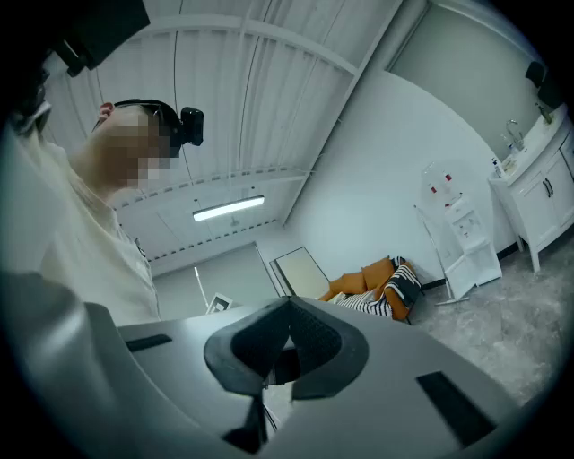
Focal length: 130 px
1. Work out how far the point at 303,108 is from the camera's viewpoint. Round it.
About 151 centimeters.
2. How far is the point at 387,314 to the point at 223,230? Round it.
About 356 centimeters.
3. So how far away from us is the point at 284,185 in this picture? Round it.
About 285 centimeters.
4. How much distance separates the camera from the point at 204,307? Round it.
About 262 centimeters.
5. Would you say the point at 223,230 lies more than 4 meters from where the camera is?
No.
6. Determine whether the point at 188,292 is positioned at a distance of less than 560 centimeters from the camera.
Yes.
